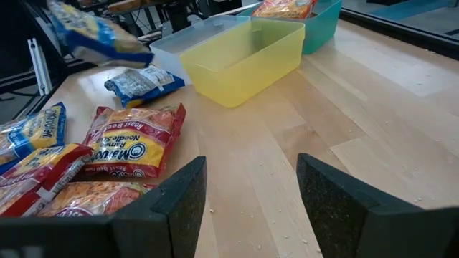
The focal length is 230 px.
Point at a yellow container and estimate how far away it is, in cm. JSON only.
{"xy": [237, 67], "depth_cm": 31.6}
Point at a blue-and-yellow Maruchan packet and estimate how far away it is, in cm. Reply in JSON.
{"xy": [32, 132], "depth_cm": 35.5}
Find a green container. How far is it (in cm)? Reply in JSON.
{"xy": [319, 24], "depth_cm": 42.2}
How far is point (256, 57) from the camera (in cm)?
33.0
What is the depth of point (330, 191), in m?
0.07
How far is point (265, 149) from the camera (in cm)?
27.7
